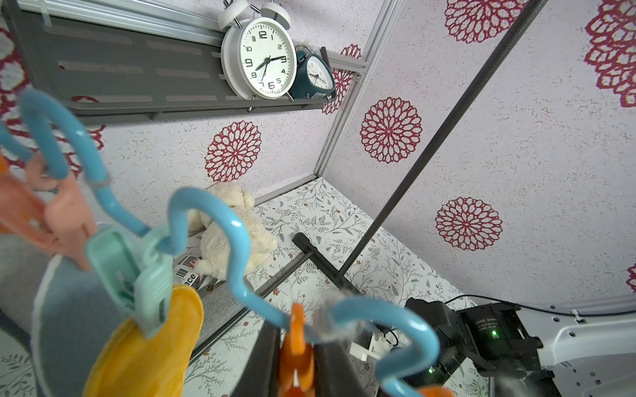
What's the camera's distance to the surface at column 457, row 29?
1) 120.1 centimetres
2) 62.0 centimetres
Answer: 2
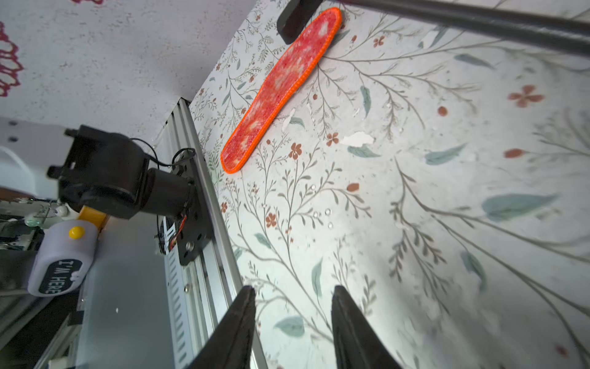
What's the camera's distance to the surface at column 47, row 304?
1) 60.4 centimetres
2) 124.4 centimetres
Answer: 1
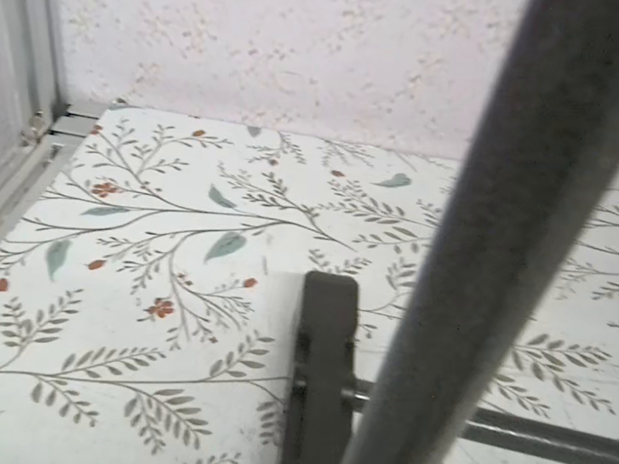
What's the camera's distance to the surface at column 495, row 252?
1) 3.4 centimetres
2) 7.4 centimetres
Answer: 2
